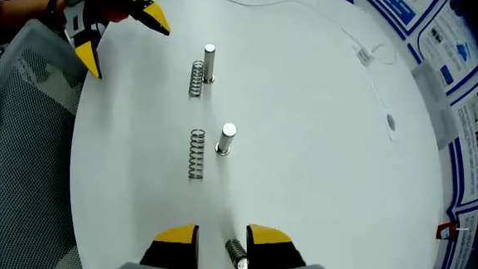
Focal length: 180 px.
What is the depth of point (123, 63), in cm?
21.7
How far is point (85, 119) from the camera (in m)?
0.186
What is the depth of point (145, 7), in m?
0.142
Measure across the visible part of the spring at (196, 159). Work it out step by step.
True span ≈ 5.5 cm
Opposite edges: (195, 178), (198, 130)
Span in pixels = √((198 - 195)² + (178 - 130)²) = 48 px
